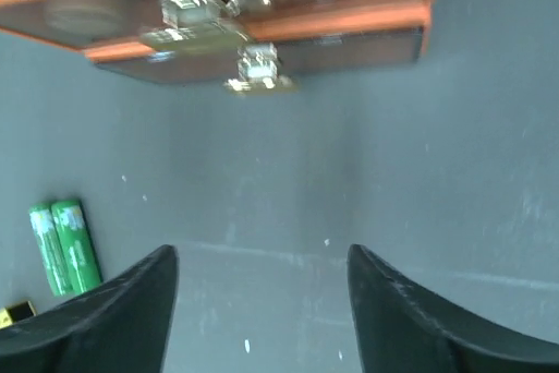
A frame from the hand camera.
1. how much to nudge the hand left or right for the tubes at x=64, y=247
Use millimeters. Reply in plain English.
Centering the tool tip on the tubes at x=64, y=247 calls for a sideways translation of 143 millimeters left.
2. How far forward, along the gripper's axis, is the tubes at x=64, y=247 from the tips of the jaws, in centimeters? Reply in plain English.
The approach depth from the fingertips to the tubes at x=64, y=247 is about 8.4 centimeters.
